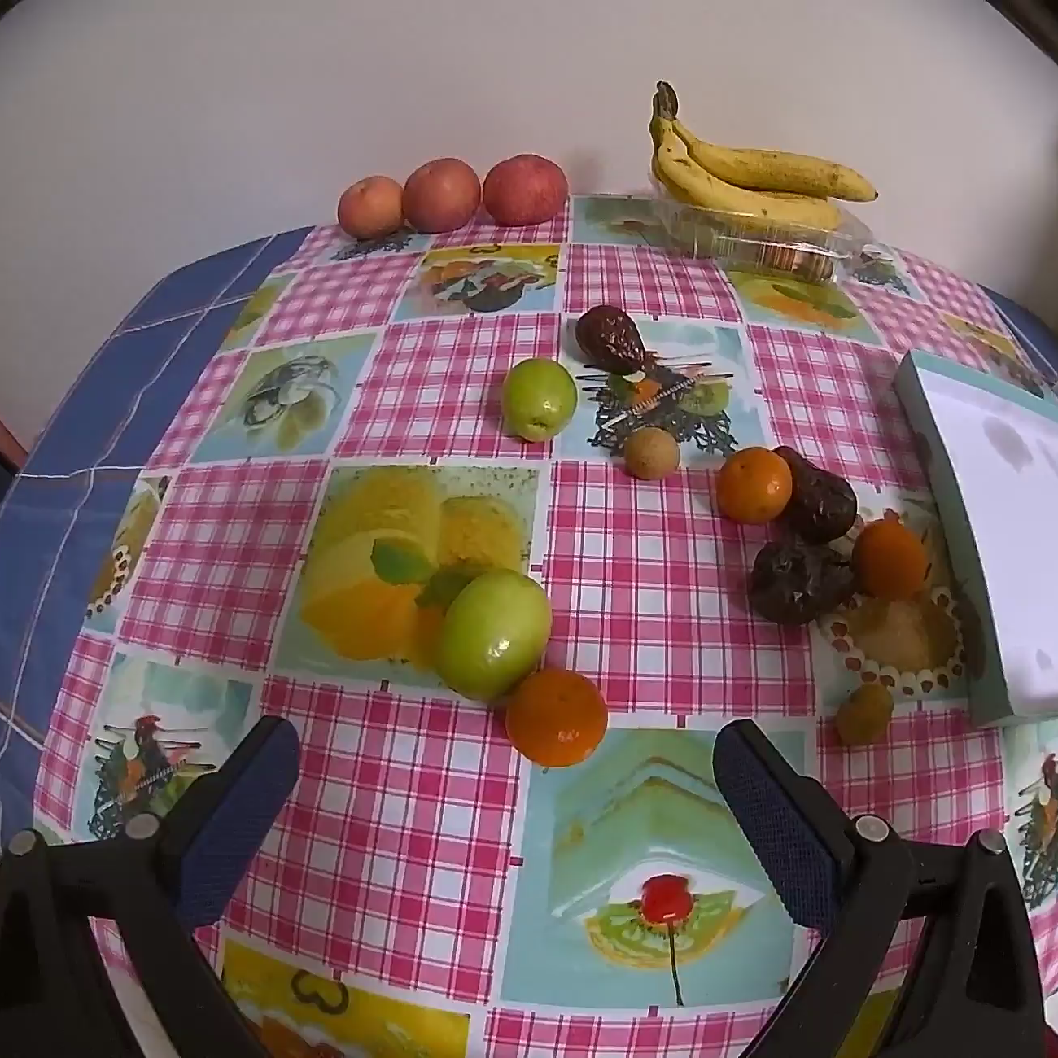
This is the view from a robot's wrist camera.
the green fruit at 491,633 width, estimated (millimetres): 39
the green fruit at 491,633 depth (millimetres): 174
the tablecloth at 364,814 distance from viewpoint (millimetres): 179
